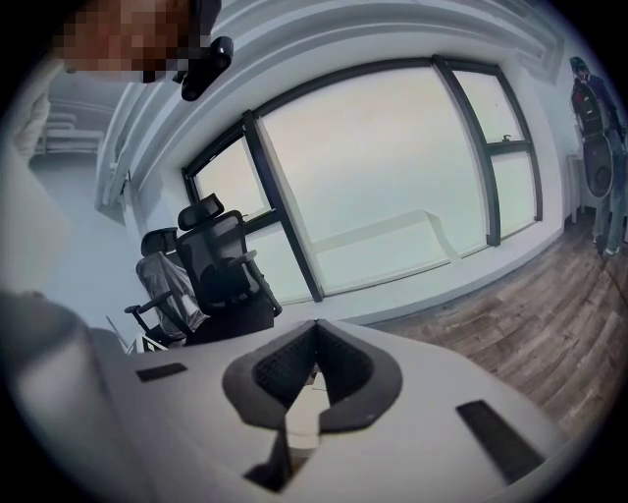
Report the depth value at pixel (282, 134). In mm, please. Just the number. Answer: 1004
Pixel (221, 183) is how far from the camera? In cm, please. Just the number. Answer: 120.9
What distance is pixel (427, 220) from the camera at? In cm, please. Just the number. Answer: 96.9
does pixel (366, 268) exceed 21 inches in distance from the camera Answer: yes
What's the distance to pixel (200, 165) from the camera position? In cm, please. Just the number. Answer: 115.1
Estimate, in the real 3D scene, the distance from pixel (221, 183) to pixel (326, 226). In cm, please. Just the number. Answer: 107.9
